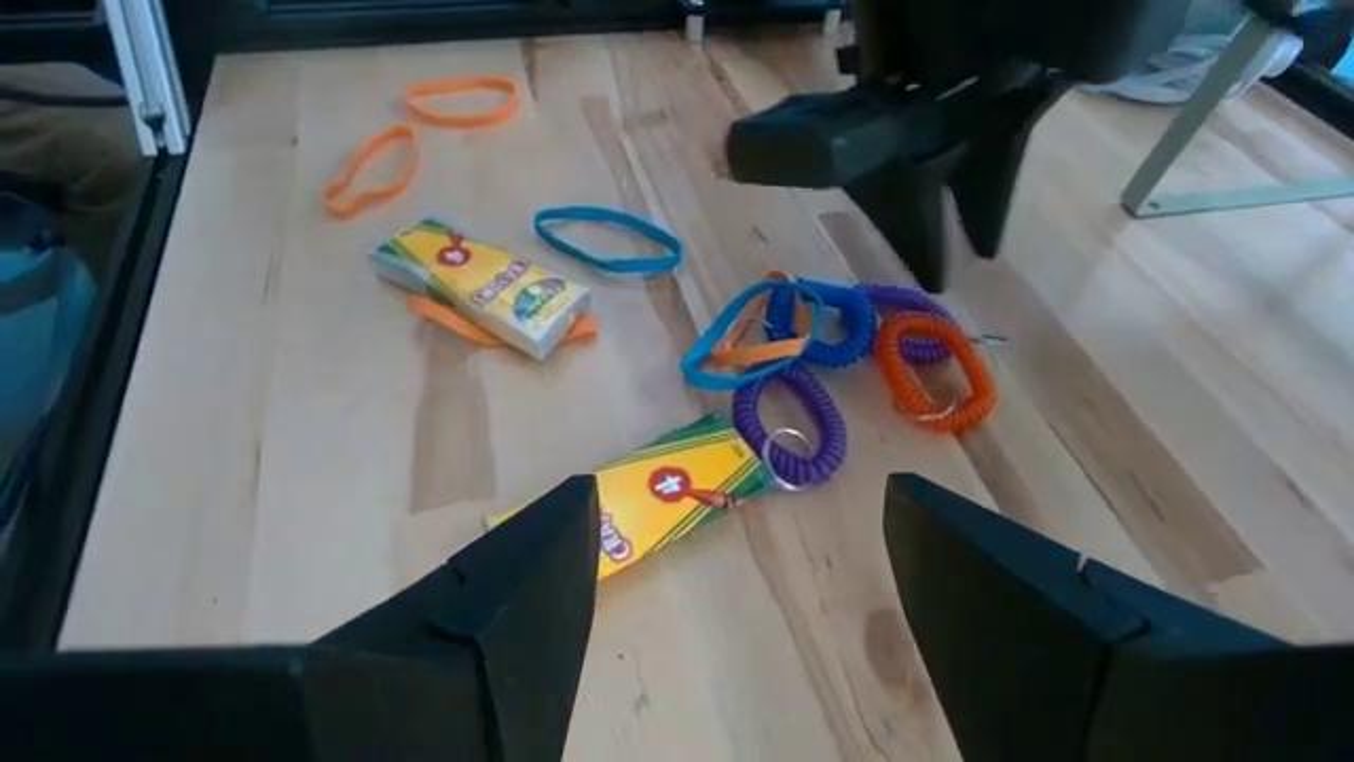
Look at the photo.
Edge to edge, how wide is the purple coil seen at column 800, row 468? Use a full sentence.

For the purple coil seen at column 800, row 468, the width is 2.0 in.

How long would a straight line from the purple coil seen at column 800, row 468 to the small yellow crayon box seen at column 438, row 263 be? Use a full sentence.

Taking depth into account, the purple coil seen at column 800, row 468 and the small yellow crayon box seen at column 438, row 263 are 7.1 in apart.

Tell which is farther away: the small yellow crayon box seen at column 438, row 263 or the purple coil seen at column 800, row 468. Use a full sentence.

Comparing the small yellow crayon box seen at column 438, row 263 with the purple coil seen at column 800, row 468, the object at greater depth is the small yellow crayon box.

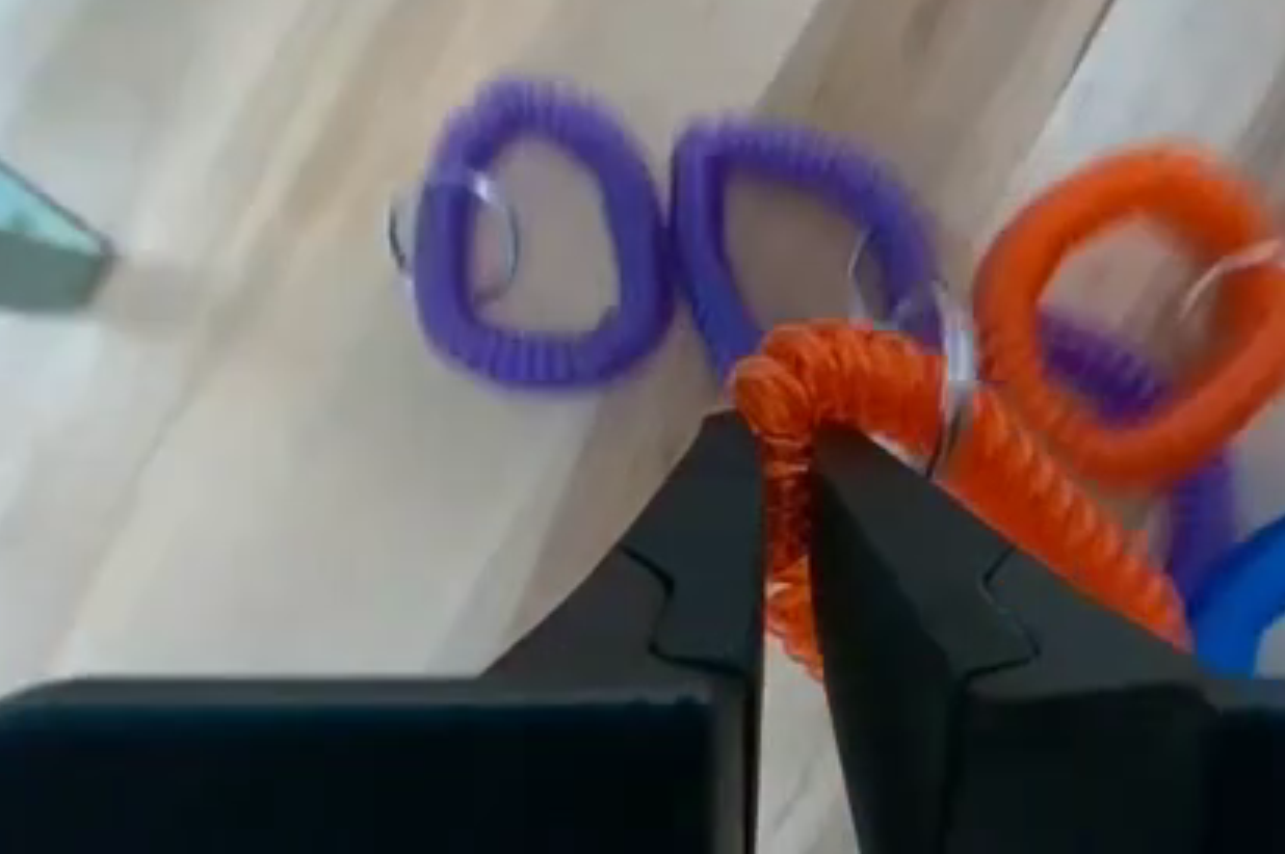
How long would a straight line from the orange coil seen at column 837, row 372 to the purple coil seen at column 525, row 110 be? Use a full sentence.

Taking depth into account, the orange coil seen at column 837, row 372 and the purple coil seen at column 525, row 110 are 3.9 in apart.

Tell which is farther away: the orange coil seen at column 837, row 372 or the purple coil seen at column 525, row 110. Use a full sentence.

Comparing the orange coil seen at column 837, row 372 with the purple coil seen at column 525, row 110, the object at greater depth is the purple coil.

